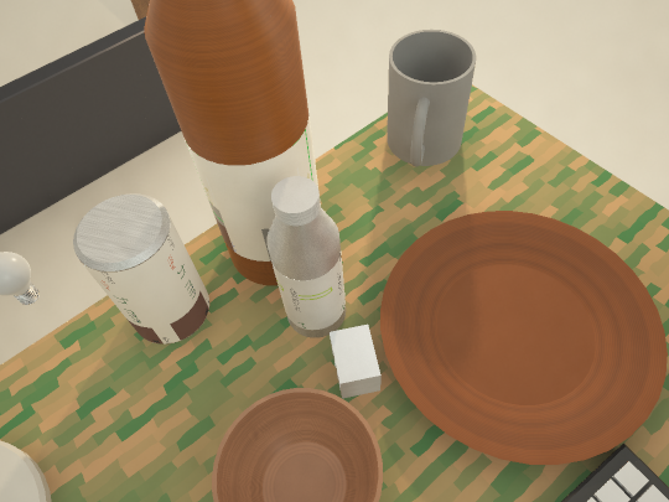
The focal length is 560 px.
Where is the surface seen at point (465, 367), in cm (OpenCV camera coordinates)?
(10.2, 9.1, 43.9)

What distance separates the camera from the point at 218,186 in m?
0.392

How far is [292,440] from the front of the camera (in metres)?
0.413

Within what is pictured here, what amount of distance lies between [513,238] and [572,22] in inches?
80.82

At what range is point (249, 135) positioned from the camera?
34.7 cm

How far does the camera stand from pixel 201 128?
1.132 feet

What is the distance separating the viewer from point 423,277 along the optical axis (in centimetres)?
47.7

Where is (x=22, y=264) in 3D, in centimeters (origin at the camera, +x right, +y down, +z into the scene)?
(-20.4, 0.9, 37.1)

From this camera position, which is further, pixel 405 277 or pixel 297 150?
pixel 405 277

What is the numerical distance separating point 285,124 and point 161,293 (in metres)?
0.154

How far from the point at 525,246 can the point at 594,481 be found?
19.6 cm

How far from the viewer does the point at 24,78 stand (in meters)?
1.549

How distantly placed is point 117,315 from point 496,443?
1.068 feet

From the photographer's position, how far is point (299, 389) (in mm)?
391

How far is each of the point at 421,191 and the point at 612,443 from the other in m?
0.270

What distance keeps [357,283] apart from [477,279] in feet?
0.340

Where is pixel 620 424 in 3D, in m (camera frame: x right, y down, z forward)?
(0.201, 0.122, 0.394)

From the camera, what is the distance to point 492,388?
1.405 feet

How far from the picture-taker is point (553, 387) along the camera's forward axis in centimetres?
42.6
